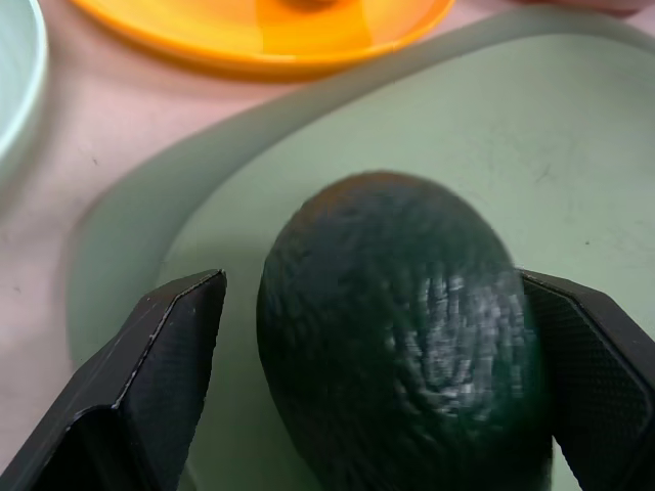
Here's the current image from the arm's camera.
Q1. Estimate how far from the lens the spot at pixel (555, 319) is. Answer in a sentence.
A1. Along the camera's viewing axis, the spot at pixel (555, 319) is 7.7 centimetres out.

Q2. Tell me the distance from the viewpoint to the spot at pixel (307, 271). Answer in a sentence.
A2. Relative to the camera, the spot at pixel (307, 271) sits at a depth of 7.4 centimetres.

Q3. which is deeper the spot at pixel (267, 15) or the spot at pixel (618, 309)
Answer in a sentence.
A3. In this photo, of the spot at pixel (267, 15) and the spot at pixel (618, 309), the more distant one is the spot at pixel (267, 15).

Q4. From the spot at pixel (267, 15), how far is the spot at pixel (618, 309)? Answer in a sentence.
A4. Going straight from the spot at pixel (267, 15) to the spot at pixel (618, 309) covers 17.1 centimetres.

Q5. From this vantage point, how far off is the spot at pixel (358, 373)? Answer in a sentence.
A5. The range from the camera to the spot at pixel (358, 373) is 6.5 centimetres.

Q6. So how far away from us is the spot at pixel (488, 353) in this picture? Answer in a sentence.
A6. From the look of it, the spot at pixel (488, 353) is 6.7 centimetres from the camera.

Q7. Between the spot at pixel (358, 373) and the spot at pixel (555, 319), how far is it? Answer in a sentence.
A7. The Euclidean distance from the spot at pixel (555, 319) to the spot at pixel (358, 373) measures 4.2 centimetres.

